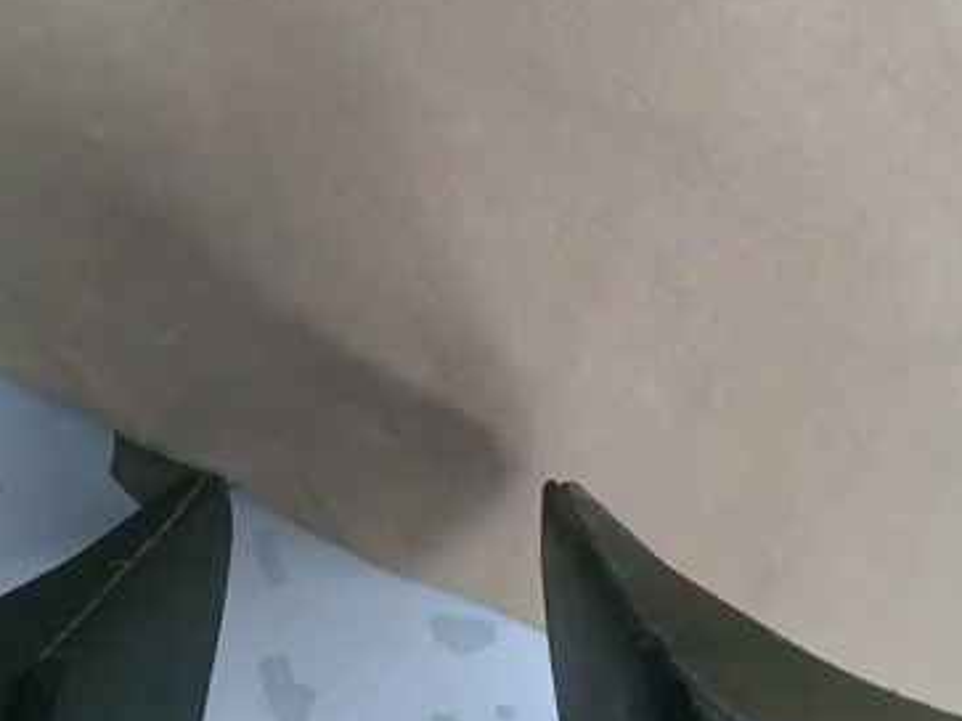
Along the camera's viewing axis, the tan cloth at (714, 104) is 6.0 inches out.
In the left-right direction, the tan cloth is displaced from the claw by 1.9 inches to the right.
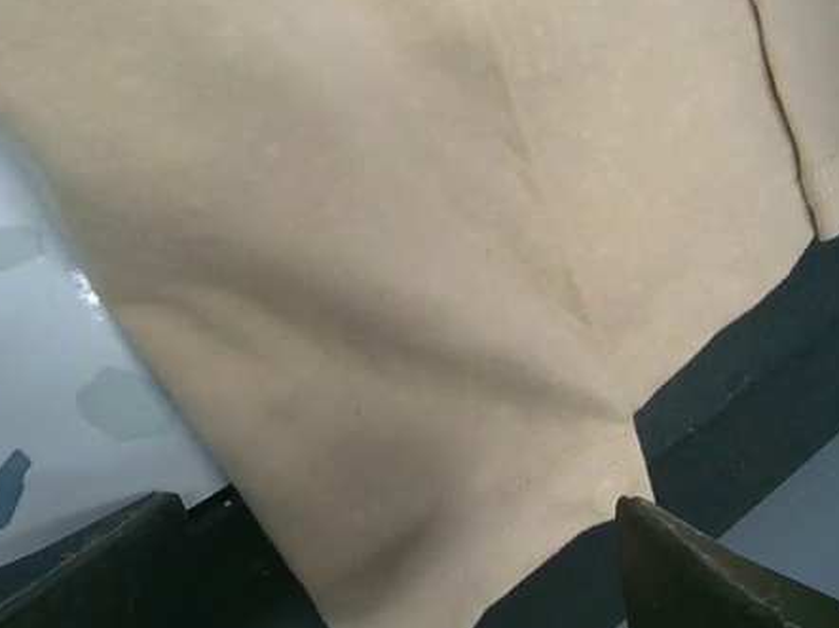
Along the camera's viewing axis, the tan cloth at (414, 196) is 6.0 inches out.
